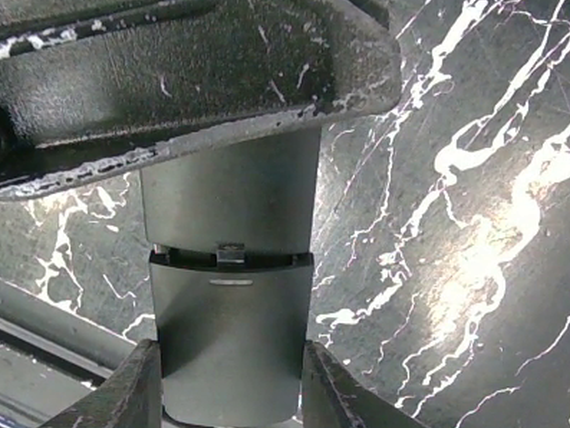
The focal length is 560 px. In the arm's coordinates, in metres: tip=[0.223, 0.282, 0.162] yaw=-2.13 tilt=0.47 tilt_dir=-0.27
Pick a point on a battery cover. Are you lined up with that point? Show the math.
Battery cover: at (231, 328)
Where the gripper would land: (237, 356)
Offset right in the image ~ 0.000 m
Offset up in the image ~ 0.012 m
Image right, in the arm's axes = (cos(yaw), sin(yaw)) = (cos(-2.13), sin(-2.13)) = (-0.531, -0.848)
Image up, in the arm's axes = (-sin(yaw), cos(yaw)) = (0.848, -0.531)
Move = offset right * image right + offset up * image up = 0.000 * (-0.531, -0.848) + 0.012 * (0.848, -0.531) = (0.010, -0.006) m
Target = tip + move = (0.223, 0.282) + (0.010, -0.006) = (0.233, 0.276) m
Distance to move = sqrt(0.010**2 + (-0.006)**2) = 0.012 m
Lined up (within 0.02 m)? 0.012 < 0.02, so yes
